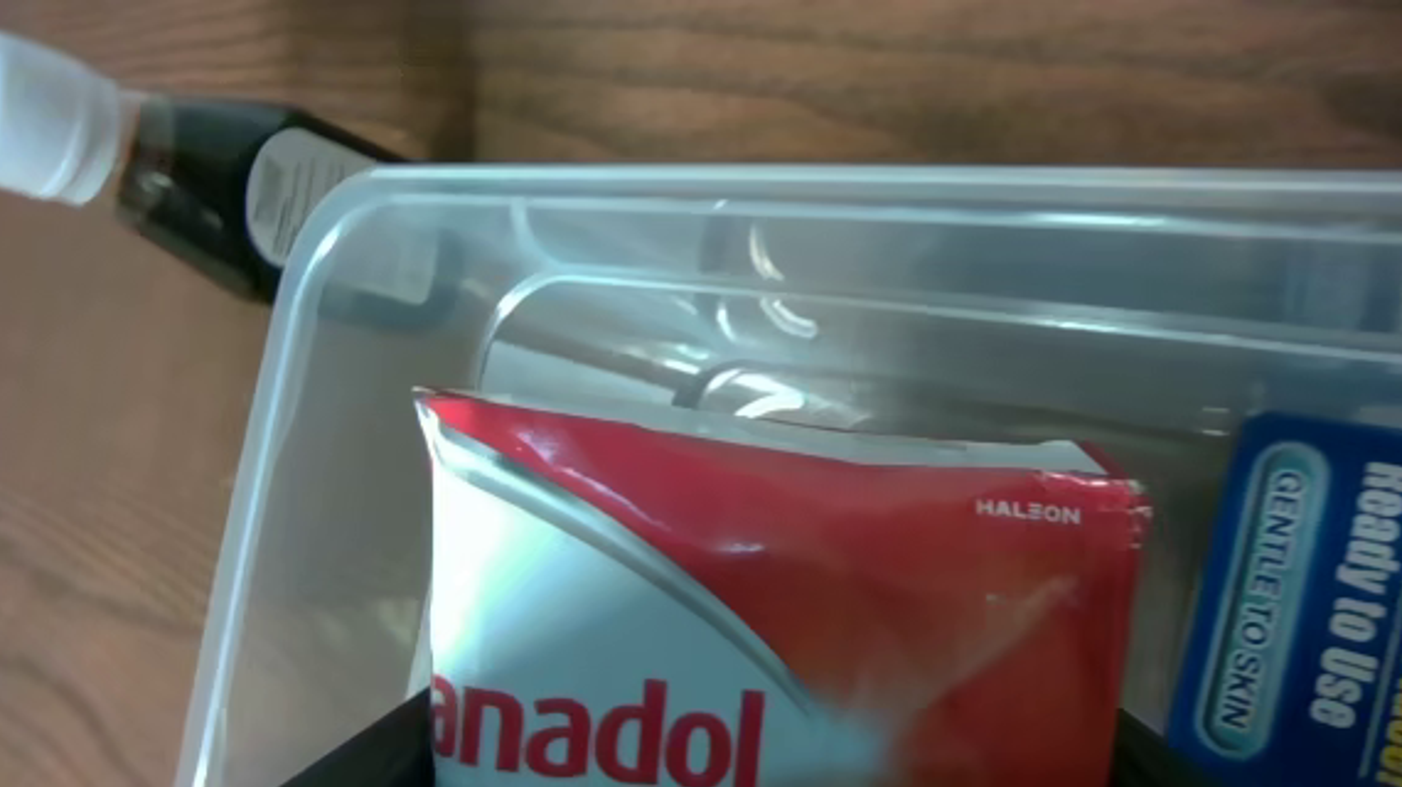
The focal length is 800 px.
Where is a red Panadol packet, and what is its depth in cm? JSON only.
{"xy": [778, 623], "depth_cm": 6.7}
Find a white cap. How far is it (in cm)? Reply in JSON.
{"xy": [50, 102], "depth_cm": 16.0}
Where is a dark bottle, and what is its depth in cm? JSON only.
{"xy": [210, 170], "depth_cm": 19.1}
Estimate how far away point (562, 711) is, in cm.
6.7
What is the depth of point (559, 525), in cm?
6.7
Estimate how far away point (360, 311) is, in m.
0.13
